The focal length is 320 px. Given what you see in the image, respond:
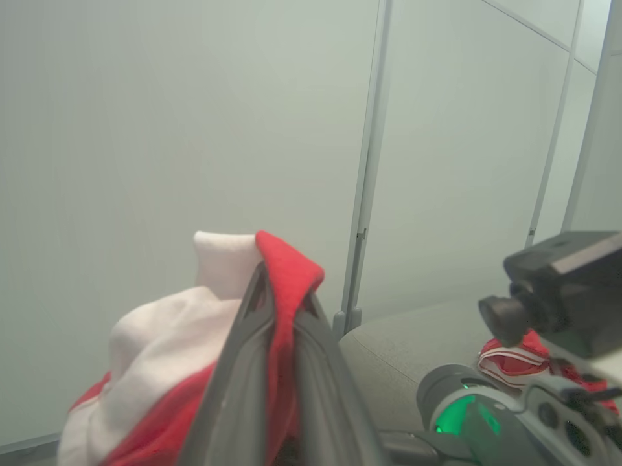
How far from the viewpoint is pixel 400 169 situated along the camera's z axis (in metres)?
1.025

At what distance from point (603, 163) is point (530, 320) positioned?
164.8cm

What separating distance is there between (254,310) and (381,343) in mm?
609

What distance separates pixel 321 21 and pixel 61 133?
0.612 metres

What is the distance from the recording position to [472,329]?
672mm

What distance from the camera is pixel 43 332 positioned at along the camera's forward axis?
1.833 ft

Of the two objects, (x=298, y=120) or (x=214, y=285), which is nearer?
(x=214, y=285)

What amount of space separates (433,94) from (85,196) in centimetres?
99.5

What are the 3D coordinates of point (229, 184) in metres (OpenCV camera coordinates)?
(-0.187, -0.112, 0.719)

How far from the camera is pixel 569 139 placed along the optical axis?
4.791ft

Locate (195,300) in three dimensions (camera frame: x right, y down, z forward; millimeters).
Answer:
(-34, 20, 90)

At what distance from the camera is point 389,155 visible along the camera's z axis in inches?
38.79

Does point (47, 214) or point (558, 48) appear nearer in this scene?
point (47, 214)

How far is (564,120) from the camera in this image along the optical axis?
145.4 cm

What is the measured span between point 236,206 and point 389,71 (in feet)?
1.887

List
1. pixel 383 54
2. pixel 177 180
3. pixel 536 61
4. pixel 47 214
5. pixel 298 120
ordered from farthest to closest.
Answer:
pixel 536 61, pixel 383 54, pixel 298 120, pixel 177 180, pixel 47 214

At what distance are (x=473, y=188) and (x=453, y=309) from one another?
65.0 centimetres

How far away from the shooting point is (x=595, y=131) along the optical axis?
4.330 feet

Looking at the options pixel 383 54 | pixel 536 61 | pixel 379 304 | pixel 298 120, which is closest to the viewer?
pixel 298 120

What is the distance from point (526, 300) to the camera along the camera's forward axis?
99 mm

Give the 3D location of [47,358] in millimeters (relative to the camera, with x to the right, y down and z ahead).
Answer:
(-528, 253, 570)

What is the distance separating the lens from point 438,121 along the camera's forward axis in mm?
1065

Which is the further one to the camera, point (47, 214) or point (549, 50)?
point (549, 50)
